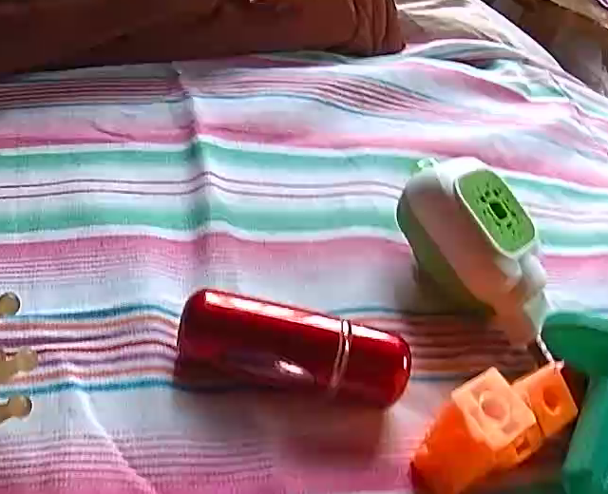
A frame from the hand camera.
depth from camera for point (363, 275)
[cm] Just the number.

23.3

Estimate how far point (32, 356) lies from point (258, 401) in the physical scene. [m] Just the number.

0.070

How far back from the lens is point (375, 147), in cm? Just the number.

31.0

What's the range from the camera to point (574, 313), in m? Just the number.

0.194

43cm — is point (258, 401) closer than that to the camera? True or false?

true

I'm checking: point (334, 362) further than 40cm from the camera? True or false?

false

